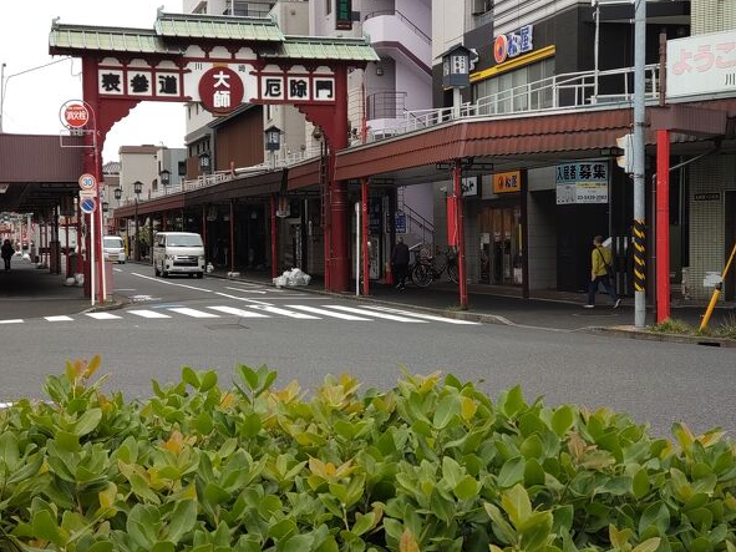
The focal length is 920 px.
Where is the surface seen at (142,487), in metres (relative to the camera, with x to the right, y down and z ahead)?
(-0.58, 0.54, 2.35)

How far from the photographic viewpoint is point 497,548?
1.93m

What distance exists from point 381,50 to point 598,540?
125 ft

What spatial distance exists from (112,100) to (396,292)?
36.4 ft

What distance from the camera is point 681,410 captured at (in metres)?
8.95

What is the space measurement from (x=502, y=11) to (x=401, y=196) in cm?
1008

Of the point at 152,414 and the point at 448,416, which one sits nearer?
the point at 448,416

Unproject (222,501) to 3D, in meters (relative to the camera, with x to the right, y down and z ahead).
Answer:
(-0.37, 0.57, 2.32)

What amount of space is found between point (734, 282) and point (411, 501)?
75.4ft

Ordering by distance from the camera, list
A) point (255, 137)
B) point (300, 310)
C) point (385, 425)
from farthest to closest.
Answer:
point (255, 137) → point (300, 310) → point (385, 425)

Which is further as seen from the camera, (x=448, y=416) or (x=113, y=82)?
(x=113, y=82)

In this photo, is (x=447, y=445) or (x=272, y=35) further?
(x=272, y=35)

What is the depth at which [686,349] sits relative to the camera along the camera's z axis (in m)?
14.8

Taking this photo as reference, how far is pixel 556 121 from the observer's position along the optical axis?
2103 cm

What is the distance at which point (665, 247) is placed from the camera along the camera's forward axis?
17496 mm

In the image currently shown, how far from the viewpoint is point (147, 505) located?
2172 millimetres

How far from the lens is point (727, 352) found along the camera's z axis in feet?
47.0

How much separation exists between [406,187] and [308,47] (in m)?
9.73

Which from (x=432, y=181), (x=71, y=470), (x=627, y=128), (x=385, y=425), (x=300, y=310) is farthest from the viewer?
(x=432, y=181)

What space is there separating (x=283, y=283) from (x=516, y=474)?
33363 mm

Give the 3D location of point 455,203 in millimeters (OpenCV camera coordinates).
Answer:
(2214, -1835, 23275)

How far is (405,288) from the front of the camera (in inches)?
1296

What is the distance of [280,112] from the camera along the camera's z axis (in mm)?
53251
